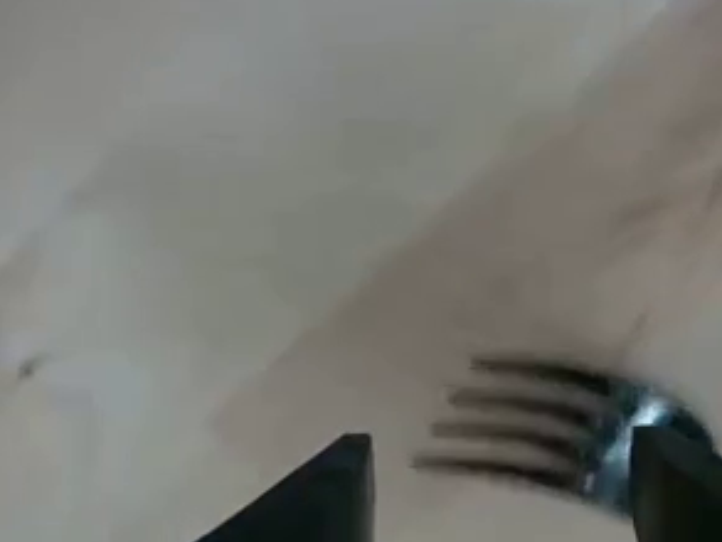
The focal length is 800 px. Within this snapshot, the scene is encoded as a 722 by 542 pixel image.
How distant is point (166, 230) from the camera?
5.64 inches

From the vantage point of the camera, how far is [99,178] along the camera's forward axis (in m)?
0.14

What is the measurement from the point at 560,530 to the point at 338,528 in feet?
0.30

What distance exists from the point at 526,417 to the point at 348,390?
3.4 cm

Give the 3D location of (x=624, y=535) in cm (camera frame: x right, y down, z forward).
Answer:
(5.3, 5.3, 15.4)

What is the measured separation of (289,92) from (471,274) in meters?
0.04

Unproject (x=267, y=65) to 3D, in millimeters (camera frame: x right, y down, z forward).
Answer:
(-15, -34, 136)

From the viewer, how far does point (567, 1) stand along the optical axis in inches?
5.16

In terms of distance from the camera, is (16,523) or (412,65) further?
(16,523)

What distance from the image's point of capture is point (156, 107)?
0.14 metres

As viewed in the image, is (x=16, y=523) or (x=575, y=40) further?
(x=16, y=523)

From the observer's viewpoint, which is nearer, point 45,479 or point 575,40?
point 575,40

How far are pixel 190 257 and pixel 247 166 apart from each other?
0.76 inches

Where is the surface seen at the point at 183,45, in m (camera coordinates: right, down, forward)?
(-0.029, -0.036, 0.136)

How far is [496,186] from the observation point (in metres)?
0.14

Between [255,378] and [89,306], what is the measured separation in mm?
32

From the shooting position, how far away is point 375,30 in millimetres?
134

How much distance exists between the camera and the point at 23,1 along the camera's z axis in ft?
0.44

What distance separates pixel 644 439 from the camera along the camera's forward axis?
0.10 m

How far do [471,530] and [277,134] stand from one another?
3.33 inches

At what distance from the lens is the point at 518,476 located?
151mm
